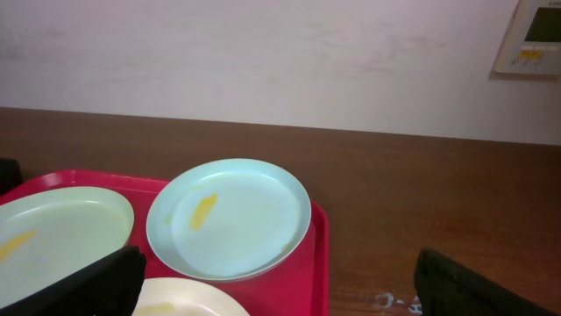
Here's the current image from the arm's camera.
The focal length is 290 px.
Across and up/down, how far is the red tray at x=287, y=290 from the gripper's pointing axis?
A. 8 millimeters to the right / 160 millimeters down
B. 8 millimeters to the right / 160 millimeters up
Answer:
A
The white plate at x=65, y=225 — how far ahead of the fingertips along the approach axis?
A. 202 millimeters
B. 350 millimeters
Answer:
A
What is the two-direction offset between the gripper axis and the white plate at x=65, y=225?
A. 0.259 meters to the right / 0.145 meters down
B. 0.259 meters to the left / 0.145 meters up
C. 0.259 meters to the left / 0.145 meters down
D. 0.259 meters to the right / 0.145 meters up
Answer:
C
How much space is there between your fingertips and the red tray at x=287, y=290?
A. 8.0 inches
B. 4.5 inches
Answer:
A
